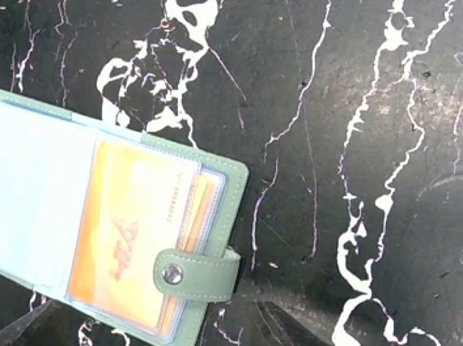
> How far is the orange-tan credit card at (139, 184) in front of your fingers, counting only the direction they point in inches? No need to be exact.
4
